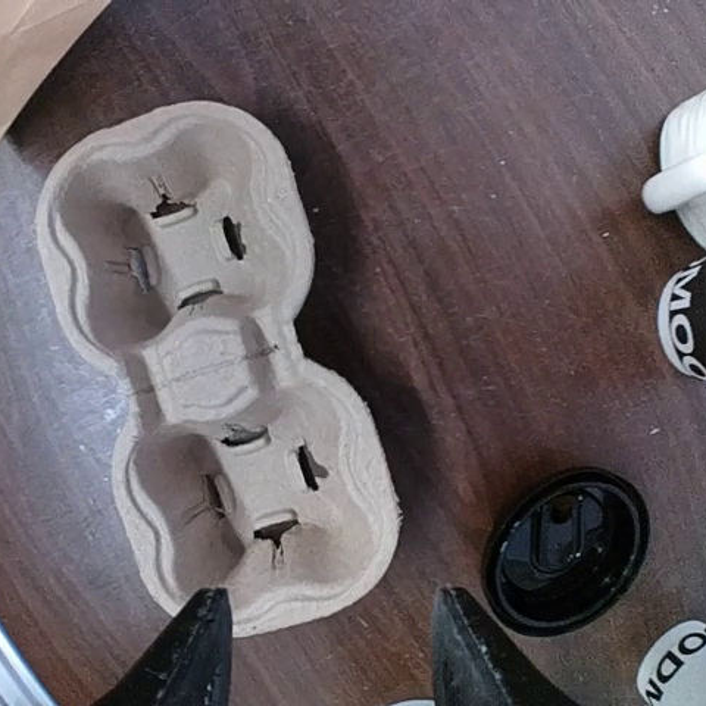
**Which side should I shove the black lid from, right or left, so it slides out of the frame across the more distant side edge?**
right

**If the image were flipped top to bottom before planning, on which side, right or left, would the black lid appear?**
right

